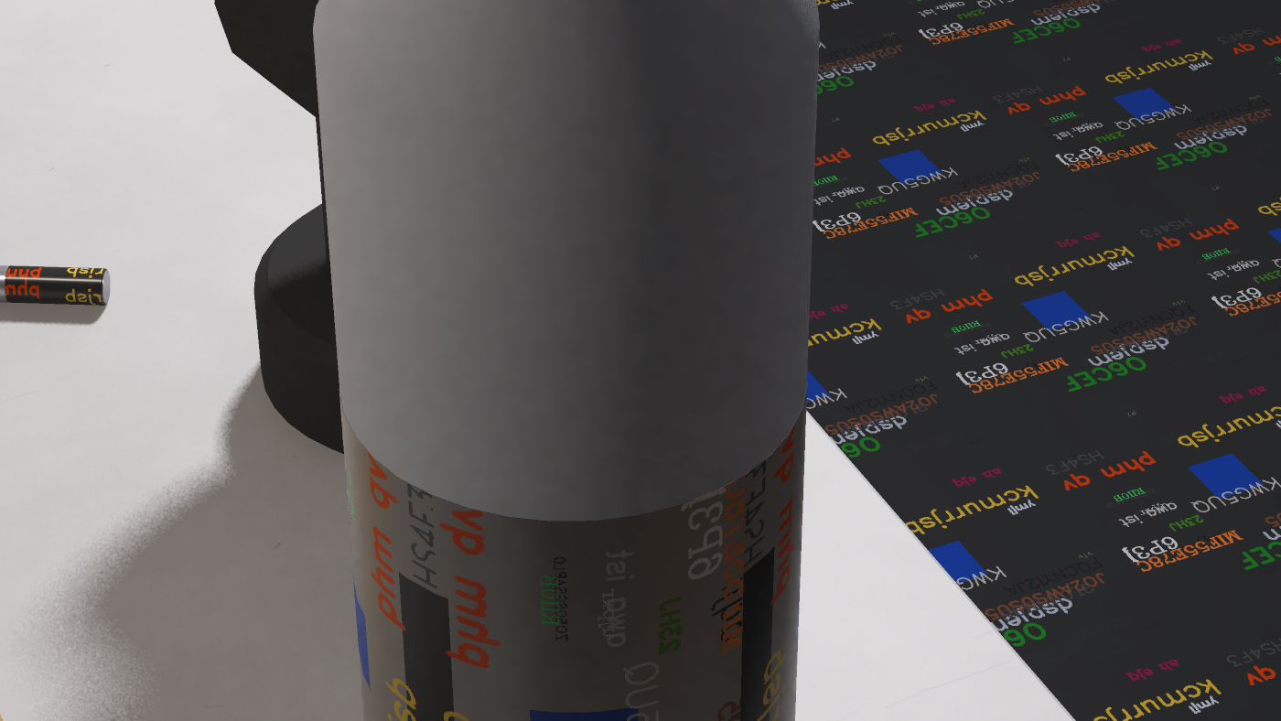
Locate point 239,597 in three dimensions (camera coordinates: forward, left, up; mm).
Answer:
(770, 100, -59)

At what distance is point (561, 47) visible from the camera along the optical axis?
1.641ft

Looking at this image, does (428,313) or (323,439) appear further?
(323,439)

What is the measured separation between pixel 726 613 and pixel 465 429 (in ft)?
0.221

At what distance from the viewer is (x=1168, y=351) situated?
236.4 centimetres

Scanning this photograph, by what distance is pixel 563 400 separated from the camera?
1.747ft

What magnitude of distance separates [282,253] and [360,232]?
0.987 ft

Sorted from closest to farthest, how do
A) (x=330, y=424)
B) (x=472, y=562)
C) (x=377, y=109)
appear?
(x=377, y=109) → (x=472, y=562) → (x=330, y=424)

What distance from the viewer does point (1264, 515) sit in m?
2.204

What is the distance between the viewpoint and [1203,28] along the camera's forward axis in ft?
9.056

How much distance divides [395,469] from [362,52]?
0.272ft

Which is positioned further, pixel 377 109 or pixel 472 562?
pixel 472 562

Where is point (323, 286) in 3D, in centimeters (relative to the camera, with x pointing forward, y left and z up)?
(81.8, 8.4, 1.9)

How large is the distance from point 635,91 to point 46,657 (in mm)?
310

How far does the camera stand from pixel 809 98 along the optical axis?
1.748 feet

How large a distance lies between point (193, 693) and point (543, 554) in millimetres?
214

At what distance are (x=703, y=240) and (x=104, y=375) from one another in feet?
1.184

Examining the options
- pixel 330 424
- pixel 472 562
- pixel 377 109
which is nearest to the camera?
pixel 377 109

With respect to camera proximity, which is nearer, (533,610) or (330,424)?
(533,610)

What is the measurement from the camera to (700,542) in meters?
0.560

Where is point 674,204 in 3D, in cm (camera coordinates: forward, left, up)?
(51.3, -0.6, 2.6)

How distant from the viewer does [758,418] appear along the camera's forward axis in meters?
0.555

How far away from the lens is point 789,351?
0.557m
